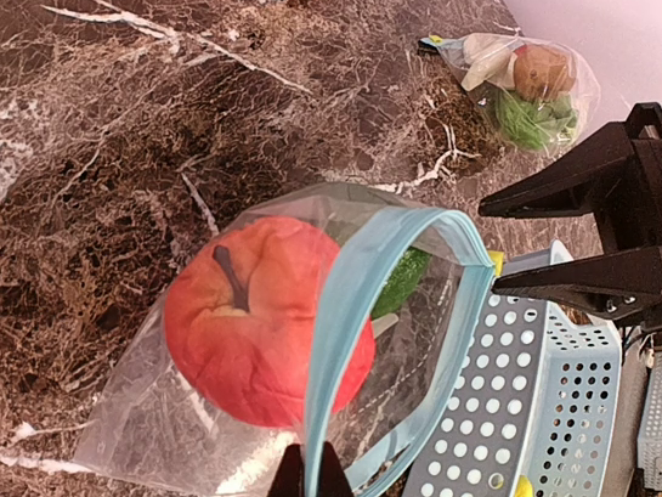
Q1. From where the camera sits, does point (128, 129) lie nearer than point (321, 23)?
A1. Yes

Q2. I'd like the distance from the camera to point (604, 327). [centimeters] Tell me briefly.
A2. About 31.8 cm from the camera.

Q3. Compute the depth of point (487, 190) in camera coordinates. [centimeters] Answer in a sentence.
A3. Its depth is about 37.0 cm.

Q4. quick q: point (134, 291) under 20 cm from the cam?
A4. Yes

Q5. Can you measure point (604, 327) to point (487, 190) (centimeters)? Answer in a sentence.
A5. My estimate is 16.9 cm.

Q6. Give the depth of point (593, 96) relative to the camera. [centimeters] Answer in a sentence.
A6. That's 38.8 cm.

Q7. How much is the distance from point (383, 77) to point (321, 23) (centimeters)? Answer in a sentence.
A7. My estimate is 6.4 cm.

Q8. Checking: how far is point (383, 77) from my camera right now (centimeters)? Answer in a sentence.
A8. I'd say 30.4 cm.

